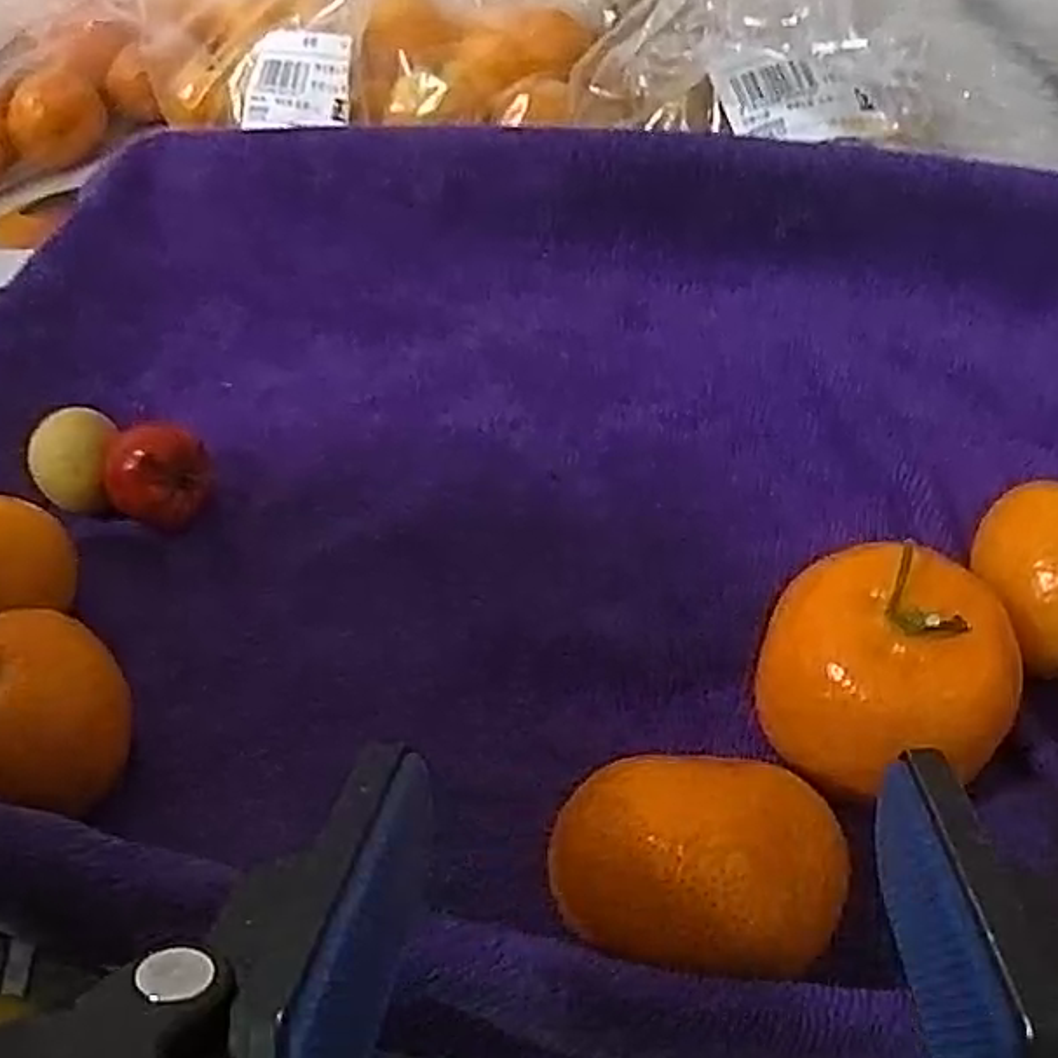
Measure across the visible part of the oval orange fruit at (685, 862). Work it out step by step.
Physical size ≈ 4.2 cm
Edges: (548, 850), (850, 878)
Apparent size = √((850 - 548)² + (878 - 850)²) = 303 px
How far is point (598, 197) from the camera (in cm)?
26.9
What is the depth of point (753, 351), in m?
0.25
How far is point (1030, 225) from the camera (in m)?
0.25
